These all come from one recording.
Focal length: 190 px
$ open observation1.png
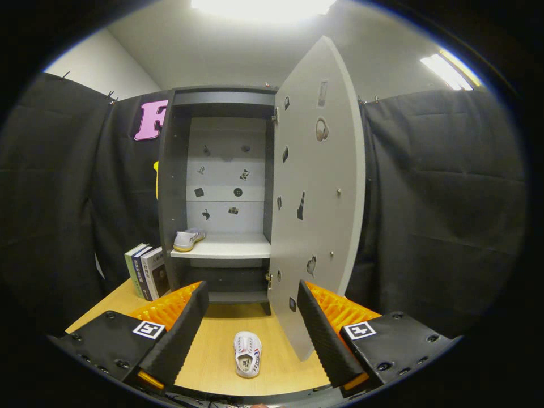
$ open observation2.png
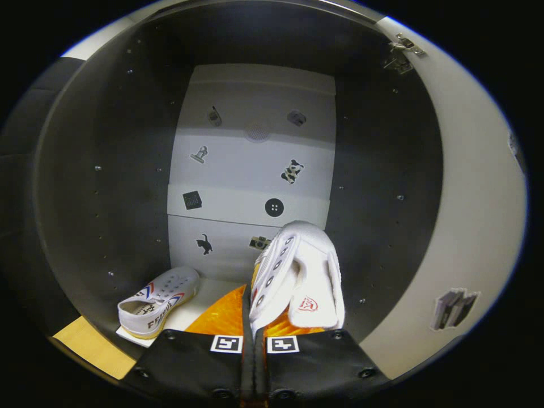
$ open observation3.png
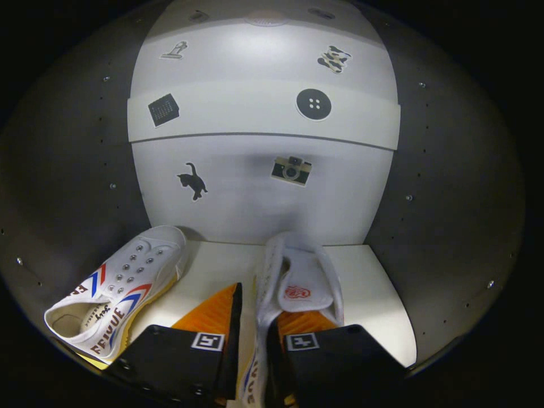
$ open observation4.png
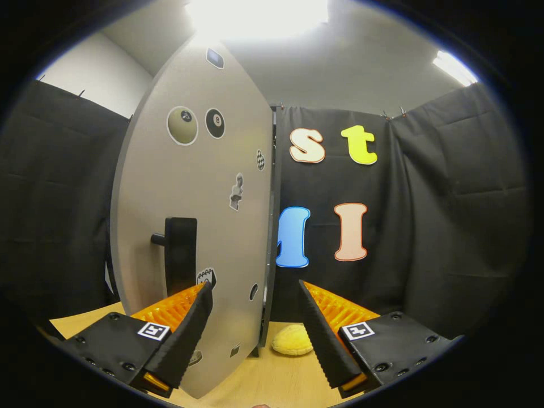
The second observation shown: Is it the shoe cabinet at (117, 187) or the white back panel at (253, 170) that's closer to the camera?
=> The shoe cabinet
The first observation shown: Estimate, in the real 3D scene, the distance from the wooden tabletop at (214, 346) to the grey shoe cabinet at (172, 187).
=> 60.6 centimeters
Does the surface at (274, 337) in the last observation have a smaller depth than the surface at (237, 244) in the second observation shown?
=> No
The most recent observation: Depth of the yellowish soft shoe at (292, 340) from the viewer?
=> 46.0 centimeters
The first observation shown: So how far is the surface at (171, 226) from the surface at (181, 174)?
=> 23.7 centimeters
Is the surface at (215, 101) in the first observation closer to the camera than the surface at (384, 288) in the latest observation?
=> Yes
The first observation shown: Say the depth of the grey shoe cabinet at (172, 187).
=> 53.8 centimeters
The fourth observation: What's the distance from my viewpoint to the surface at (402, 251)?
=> 70.4 centimeters
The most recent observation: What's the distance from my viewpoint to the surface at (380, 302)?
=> 67.0 centimeters
